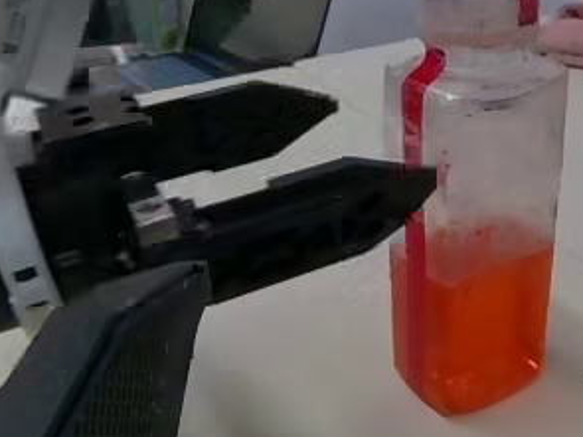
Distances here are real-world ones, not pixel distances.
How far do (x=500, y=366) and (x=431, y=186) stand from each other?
93 millimetres

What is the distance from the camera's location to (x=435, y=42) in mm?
240

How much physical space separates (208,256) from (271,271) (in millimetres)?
19

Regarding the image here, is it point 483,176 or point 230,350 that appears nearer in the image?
point 483,176

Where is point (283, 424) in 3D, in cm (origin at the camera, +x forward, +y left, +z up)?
(29.5, 0.2, -7.7)

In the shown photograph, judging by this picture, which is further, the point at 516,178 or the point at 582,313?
the point at 582,313

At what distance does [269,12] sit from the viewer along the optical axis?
3.401 ft

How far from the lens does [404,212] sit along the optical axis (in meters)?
0.226

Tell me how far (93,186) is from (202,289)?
115mm

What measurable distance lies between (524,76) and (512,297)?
0.082m

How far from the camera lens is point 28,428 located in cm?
6.7

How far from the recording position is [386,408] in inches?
11.69

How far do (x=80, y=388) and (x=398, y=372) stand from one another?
255mm

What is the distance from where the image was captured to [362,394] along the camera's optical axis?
305 mm

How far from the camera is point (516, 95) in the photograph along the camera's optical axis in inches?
9.08

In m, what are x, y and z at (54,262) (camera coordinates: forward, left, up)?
(0.204, 0.058, -0.011)

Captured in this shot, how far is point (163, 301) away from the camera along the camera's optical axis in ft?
0.291

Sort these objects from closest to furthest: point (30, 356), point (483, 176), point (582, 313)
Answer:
point (30, 356) < point (483, 176) < point (582, 313)

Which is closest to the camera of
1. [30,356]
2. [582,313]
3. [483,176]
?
[30,356]

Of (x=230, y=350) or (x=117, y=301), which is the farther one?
(x=230, y=350)

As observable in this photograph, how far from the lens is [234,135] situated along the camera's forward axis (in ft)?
0.872

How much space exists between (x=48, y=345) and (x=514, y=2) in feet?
0.624

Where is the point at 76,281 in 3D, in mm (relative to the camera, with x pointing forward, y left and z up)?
(205, 53, -16)
